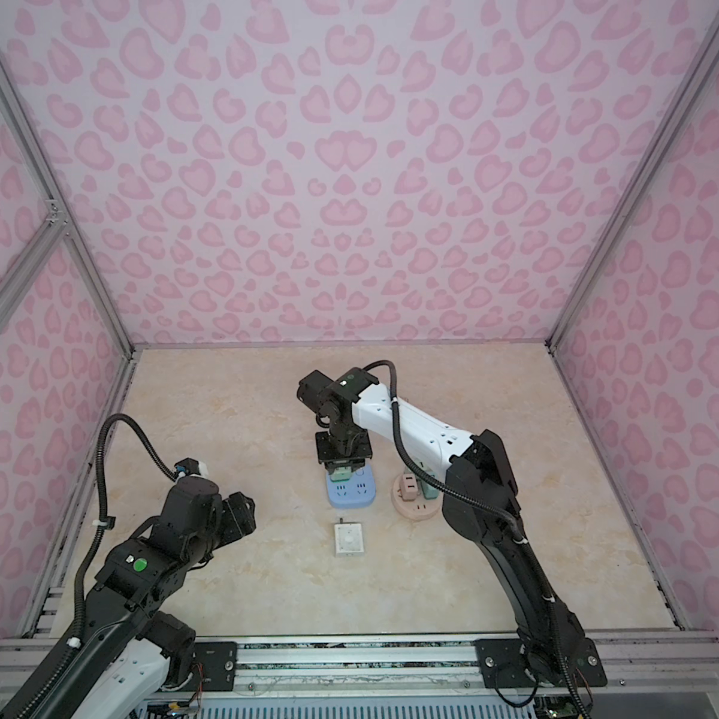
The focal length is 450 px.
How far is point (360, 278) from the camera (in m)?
1.11
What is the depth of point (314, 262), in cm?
107.4
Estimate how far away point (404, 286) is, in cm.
113.3
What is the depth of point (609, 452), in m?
1.05
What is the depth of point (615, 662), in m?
0.76
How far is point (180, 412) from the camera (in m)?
1.10
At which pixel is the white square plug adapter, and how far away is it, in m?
(348, 537), 0.862 m
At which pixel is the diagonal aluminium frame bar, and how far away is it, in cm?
(16, 278), 79.6 cm
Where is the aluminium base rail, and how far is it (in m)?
(374, 677), 0.740 m
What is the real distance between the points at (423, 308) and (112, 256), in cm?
78.2
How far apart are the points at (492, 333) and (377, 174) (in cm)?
56.8
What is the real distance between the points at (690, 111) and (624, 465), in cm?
70.3
